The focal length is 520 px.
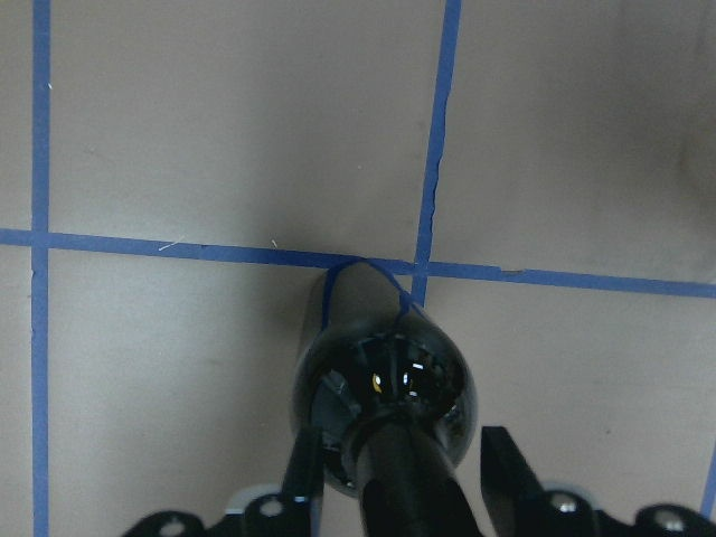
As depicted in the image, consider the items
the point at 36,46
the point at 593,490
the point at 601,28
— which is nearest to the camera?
the point at 36,46

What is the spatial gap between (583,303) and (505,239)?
0.074m

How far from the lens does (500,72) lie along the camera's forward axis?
1.080ft

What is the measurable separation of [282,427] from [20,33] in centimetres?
29.4

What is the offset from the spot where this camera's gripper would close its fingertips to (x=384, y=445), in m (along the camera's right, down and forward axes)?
(-0.006, -0.006, -0.009)

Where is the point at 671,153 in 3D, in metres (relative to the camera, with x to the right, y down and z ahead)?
(0.208, -0.077, 0.348)

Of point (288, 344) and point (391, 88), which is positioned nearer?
point (391, 88)

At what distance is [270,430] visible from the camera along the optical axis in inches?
14.03

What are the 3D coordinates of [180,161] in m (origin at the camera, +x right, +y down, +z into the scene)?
(-0.114, -0.066, 0.322)

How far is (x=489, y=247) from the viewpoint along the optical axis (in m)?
0.348

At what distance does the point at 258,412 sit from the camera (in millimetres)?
353

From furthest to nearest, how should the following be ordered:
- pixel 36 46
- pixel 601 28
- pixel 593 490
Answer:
pixel 593 490 > pixel 601 28 > pixel 36 46

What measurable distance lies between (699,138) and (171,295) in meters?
0.367

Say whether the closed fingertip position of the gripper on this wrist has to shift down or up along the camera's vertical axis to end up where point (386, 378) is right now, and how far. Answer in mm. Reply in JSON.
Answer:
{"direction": "up", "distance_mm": 20}

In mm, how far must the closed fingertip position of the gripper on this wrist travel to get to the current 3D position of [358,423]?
18

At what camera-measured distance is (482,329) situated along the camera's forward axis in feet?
1.172

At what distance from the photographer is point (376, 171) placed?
33.3cm

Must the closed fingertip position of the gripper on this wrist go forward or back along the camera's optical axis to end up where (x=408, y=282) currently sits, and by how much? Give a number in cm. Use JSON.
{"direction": "forward", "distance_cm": 18.7}

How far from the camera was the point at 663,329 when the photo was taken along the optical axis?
1.209 feet

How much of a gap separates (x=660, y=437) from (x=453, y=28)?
0.327 meters

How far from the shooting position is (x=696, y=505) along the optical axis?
1.297ft

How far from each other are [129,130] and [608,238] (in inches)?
12.58

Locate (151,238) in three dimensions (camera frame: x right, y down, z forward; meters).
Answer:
(-0.134, -0.018, 0.328)

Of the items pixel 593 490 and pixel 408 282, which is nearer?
pixel 408 282

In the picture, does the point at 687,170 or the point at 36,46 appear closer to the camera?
the point at 36,46

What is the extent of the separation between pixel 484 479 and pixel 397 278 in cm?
20.1

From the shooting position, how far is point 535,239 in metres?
0.350
